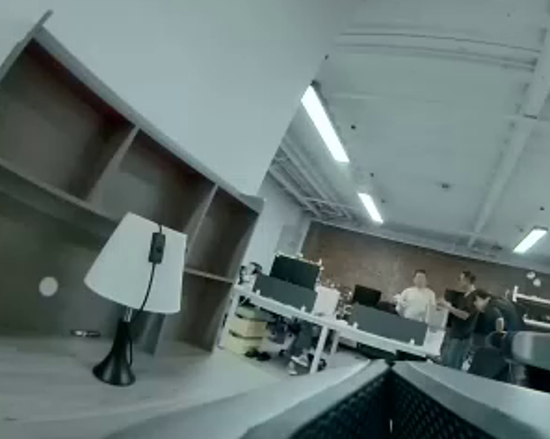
From where the picture was taken, the surface at [445, 103] is about two hundred seven centimetres away.
Relative to the camera, the surface at [346, 172] sits at a depth of four hundred five centimetres.
Comparing the surface at [426, 333] with the surface at [279, 281], the nearer to the camera is the surface at [426, 333].
